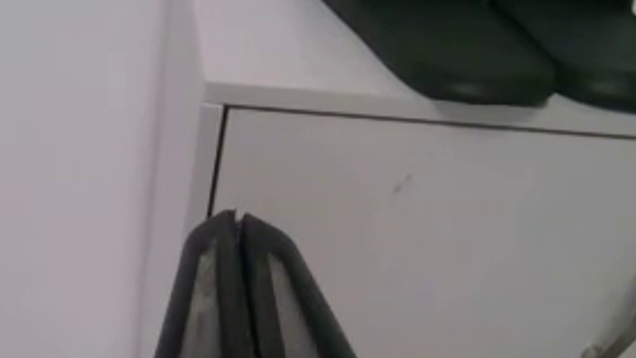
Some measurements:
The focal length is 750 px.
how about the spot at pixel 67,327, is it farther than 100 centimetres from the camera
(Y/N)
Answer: N
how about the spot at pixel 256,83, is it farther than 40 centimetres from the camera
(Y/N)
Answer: N
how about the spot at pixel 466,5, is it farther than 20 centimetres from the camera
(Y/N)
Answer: Y
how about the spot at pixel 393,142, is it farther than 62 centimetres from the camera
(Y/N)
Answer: N
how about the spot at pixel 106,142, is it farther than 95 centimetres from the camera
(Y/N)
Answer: N
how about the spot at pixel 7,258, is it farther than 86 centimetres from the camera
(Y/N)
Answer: N
